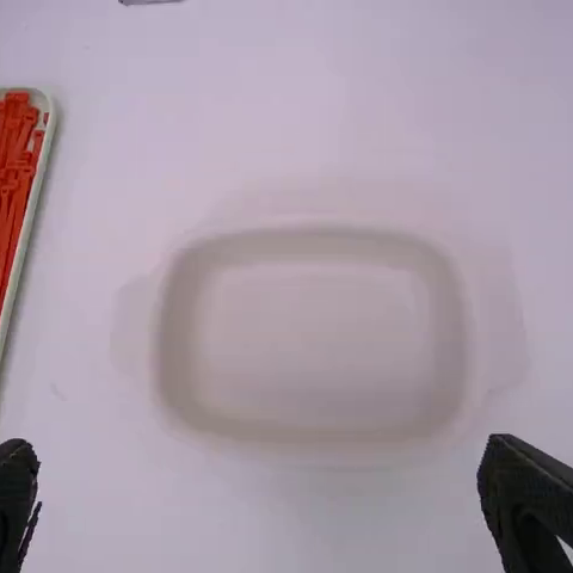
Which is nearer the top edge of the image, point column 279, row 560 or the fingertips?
The fingertips are closer to the top edge than point column 279, row 560.

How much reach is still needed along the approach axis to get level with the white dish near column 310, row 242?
Estimated 22.3 cm.

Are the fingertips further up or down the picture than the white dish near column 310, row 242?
In the picture, the fingertips appear further down.

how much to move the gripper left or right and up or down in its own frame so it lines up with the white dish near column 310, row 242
The sideways and vertical offset from the gripper's axis to the white dish near column 310, row 242 is 3.3 cm to the right and 3.3 cm down.

